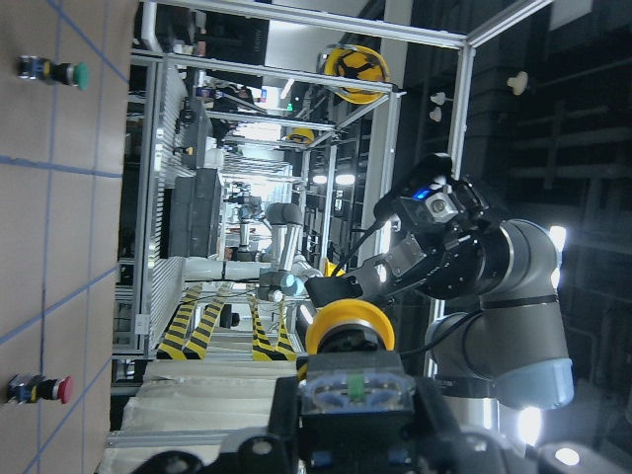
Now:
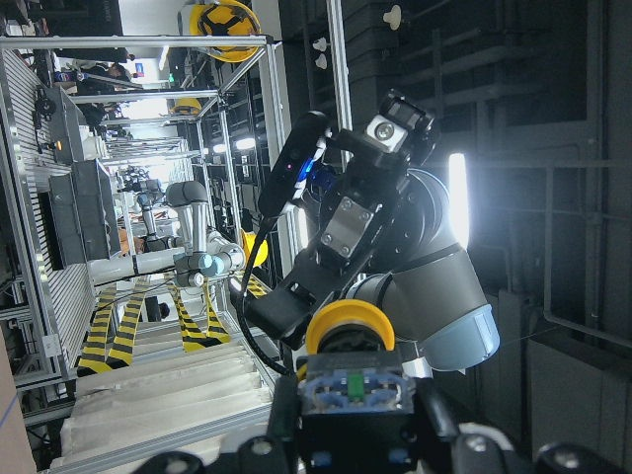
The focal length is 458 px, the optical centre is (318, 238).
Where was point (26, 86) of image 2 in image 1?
[177, 96]
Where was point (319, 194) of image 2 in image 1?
moved
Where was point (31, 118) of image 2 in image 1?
[174, 124]
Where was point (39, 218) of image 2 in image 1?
[160, 210]
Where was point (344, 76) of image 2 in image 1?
[461, 130]
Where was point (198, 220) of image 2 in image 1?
[290, 241]
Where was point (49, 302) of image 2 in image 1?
[150, 285]
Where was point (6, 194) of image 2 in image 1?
[140, 184]
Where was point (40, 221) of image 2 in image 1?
[161, 213]
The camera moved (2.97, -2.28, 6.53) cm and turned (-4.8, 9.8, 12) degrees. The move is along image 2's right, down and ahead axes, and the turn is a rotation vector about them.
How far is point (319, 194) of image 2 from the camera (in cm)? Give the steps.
Match in image 1: it moved, so can't triangulate
Depth: about 34.1 cm
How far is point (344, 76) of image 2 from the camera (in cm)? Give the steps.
Match in image 1: (461, 130)
Lens distortion: small
Without the rotation = (461, 130) rotated by (4.8, -9.8, -12) degrees = (353, 74)
Parallax in x = 353 - 344 = 9 px, too small to triangulate
Depth: about 129.1 cm
